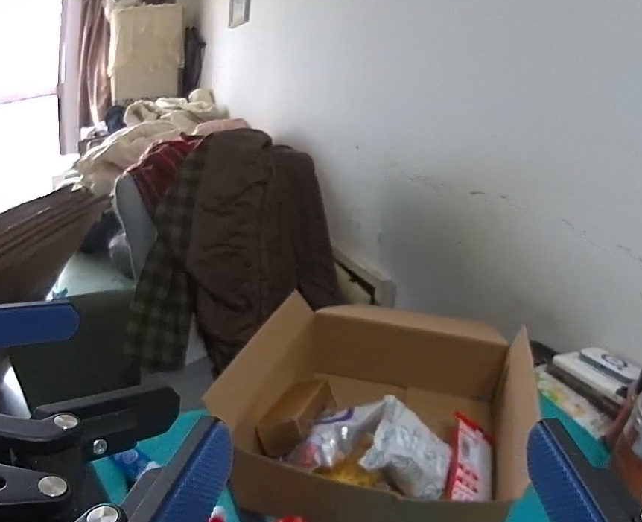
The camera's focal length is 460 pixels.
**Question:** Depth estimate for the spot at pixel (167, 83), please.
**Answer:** 277.6 cm

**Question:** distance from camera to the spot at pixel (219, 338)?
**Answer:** 94.0 cm

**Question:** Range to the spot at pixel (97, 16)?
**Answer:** 272.2 cm

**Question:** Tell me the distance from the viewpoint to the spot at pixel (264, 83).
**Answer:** 171.0 cm

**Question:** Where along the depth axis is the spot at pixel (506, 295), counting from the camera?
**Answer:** 74.6 cm

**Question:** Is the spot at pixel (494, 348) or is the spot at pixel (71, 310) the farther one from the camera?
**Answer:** the spot at pixel (494, 348)

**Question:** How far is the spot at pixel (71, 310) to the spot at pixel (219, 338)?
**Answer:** 76.9 cm

